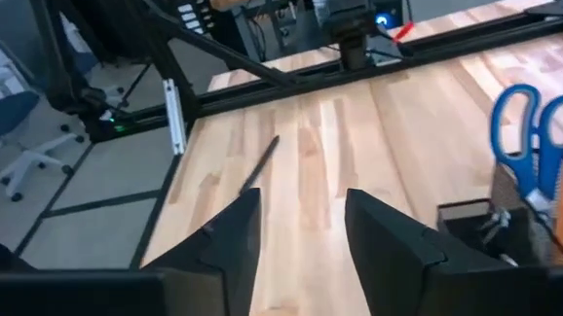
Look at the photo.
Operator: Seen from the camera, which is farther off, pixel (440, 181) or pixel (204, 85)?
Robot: pixel (204, 85)
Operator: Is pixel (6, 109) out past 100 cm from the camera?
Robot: yes
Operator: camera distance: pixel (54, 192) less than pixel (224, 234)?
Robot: no
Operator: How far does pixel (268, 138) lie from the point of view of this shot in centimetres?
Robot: 57
